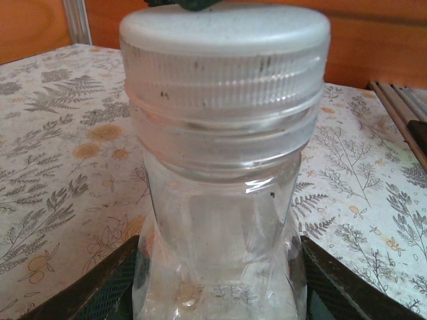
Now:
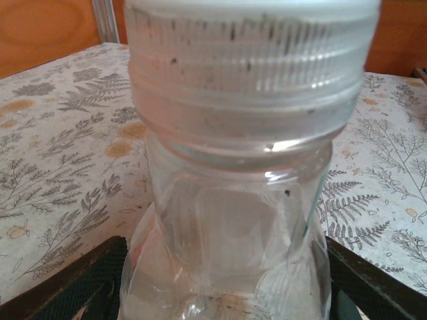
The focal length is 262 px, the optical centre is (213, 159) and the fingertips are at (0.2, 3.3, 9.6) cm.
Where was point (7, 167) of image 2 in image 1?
out of view
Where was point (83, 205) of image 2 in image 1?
[48, 204]
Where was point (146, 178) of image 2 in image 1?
[113, 178]
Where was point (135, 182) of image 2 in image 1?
[102, 182]
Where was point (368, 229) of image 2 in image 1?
[316, 224]
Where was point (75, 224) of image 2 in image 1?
[40, 222]
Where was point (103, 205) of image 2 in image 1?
[69, 204]
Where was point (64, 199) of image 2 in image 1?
[29, 198]
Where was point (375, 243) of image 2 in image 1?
[321, 236]
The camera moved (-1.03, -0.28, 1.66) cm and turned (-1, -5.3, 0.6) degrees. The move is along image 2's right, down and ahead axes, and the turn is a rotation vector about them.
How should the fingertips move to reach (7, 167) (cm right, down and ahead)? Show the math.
In image 1: out of view, so can't triangulate
Depth by eye ≈ 25.7 cm
Right of the camera ≈ -20.6 cm
Down from the camera ≈ 0.8 cm
Offset = (right, down, depth) - fingertips = (-20.6, 0.8, 25.7) - (0.2, 3.3, 9.6) = (-20.8, -2.5, 16.1) cm
If I closed now, would that point be between the fingertips? no
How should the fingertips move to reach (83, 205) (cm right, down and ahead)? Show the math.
In image 1: (48, 204)
Lens distortion: small
With the camera's turn undone = (48, 204) rotated by (1, 5.3, -0.6) degrees = (81, 199)
Disparity in y = 199 - 205 = -6 px, too small to triangulate
Depth by eye ≈ 21.8 cm
Right of the camera ≈ -11.0 cm
Down from the camera ≈ 3.9 cm
Offset = (right, down, depth) - fingertips = (-11.0, 3.9, 21.8) - (0.2, 3.3, 9.6) = (-11.2, 0.6, 12.2) cm
If I closed now, would that point be between the fingertips? no
